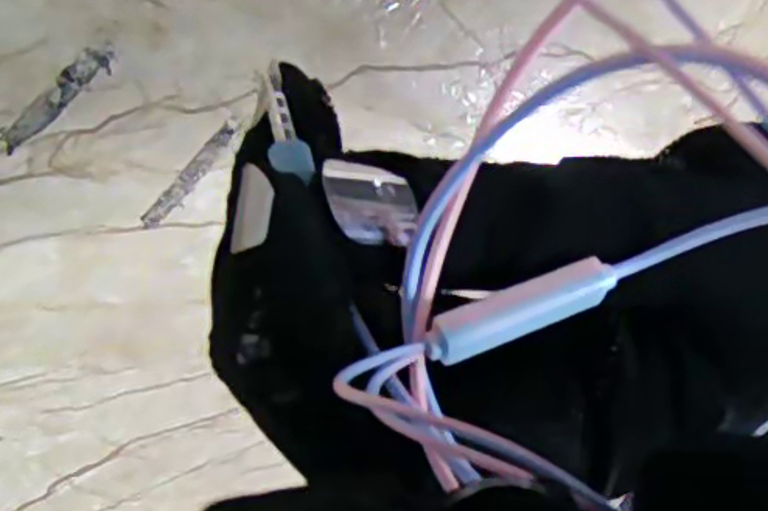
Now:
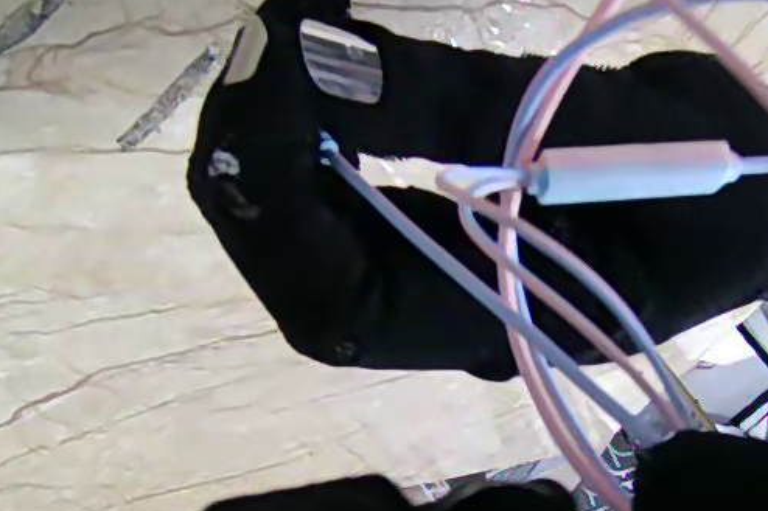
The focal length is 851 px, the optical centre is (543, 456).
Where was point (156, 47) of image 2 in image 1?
[175, 125]
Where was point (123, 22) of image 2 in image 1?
[141, 104]
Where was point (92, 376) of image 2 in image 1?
[124, 447]
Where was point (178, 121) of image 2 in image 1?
[199, 196]
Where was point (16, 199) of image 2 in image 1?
[42, 282]
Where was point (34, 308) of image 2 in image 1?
[65, 385]
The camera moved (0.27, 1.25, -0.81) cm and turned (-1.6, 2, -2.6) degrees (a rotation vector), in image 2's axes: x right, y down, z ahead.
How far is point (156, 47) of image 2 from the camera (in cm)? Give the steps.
In image 1: (175, 125)
Lens distortion: small
Without the rotation = (175, 125) rotated by (1.6, -2, 2.6) degrees = (151, 74)
Parallax in y = 74 - 47 = 27 px
Pixels from centre = 74 - 456 = -382 px
Depth = (focal length * move down - pixels from centre * move ahead) / parallax = (851 * 1.25 - (-382) * (-0.81)) / 27 = (1063.75 - 309.42) / 27 = 754.33 / 27 = 27.9 cm
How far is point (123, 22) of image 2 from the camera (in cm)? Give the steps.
In image 1: (141, 104)
Lens distortion: small
Without the rotation = (141, 104) rotated by (1.6, -2, 2.6) degrees = (116, 50)
Parallax in y = 50 - 22 = 28 px
Pixels from centre = 50 - 456 = -406 px
Depth = (focal length * move down - pixels from centre * move ahead) / parallax = (851 * 1.25 - (-406) * (-0.81)) / 28 = (1063.75 - 328.86) / 28 = 734.89 / 28 = 26.2 cm
